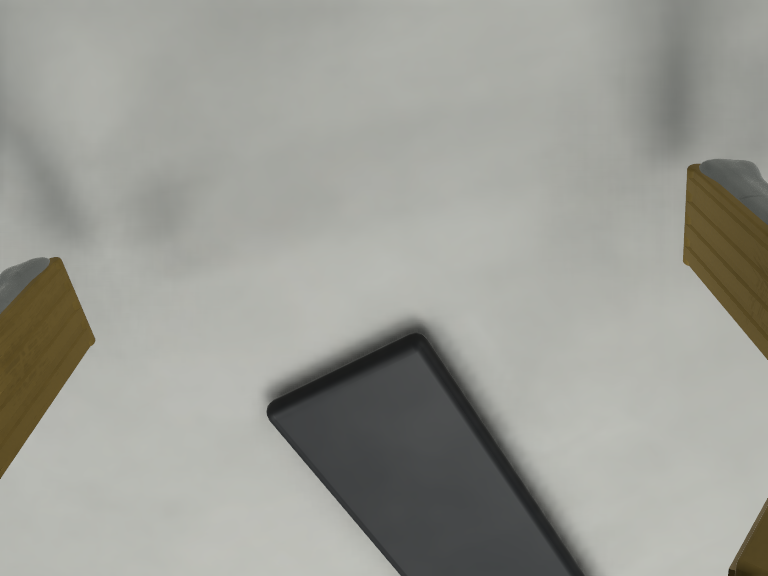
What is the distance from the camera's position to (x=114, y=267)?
0.200 m

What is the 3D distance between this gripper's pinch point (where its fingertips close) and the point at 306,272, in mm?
34

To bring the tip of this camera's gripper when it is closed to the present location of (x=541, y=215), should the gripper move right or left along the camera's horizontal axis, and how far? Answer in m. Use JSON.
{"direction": "right", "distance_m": 0.044}

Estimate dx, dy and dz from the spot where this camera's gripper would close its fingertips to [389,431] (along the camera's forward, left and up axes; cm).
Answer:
(4.5, -0.5, -5.0)

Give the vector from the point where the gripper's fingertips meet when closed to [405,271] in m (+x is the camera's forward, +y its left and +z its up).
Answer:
(0.027, -0.009, -0.003)

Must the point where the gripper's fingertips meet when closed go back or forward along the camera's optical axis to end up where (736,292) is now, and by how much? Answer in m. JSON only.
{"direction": "back", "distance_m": 0.030}

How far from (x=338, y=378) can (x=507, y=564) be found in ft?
0.307

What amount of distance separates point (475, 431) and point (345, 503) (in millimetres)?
50

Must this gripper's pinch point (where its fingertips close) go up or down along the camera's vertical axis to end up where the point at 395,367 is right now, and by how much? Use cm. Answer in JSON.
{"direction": "down", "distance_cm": 3.0}

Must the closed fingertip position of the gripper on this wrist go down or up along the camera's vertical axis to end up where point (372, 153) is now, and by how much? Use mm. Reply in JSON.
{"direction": "up", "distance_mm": 27}

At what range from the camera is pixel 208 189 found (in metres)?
0.189

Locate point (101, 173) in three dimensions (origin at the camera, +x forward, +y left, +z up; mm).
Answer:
(187, 73, 29)

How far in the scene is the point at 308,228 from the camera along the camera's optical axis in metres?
0.194

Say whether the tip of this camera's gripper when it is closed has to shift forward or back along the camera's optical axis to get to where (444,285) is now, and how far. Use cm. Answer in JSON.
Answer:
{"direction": "forward", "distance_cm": 3.0}

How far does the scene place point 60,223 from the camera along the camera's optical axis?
0.194m

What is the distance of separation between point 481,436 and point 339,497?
0.165 ft

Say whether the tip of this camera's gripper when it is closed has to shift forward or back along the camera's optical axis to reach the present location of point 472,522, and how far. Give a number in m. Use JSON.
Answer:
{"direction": "forward", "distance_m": 0.063}

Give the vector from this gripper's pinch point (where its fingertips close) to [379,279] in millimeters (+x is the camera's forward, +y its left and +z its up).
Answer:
(29, -2, -5)

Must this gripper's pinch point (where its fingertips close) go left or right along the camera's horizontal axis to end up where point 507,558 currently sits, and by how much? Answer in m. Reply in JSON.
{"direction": "right", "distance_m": 0.044}

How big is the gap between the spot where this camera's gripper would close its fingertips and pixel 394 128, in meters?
0.034
